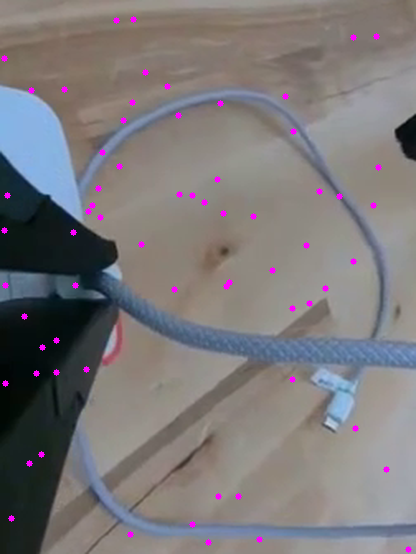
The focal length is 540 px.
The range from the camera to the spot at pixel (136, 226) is 8.1in.
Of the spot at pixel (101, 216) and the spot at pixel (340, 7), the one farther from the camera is the spot at pixel (340, 7).
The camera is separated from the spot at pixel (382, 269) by 11.8in.
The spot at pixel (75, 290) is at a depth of 3.6in.
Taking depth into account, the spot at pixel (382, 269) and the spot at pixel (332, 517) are 5.0in apart.
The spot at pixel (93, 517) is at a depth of 7.3in.
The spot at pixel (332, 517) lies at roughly 10.2in from the camera.
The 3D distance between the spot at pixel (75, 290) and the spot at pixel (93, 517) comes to 4.8in.
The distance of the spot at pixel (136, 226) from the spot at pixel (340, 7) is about 7.8in.
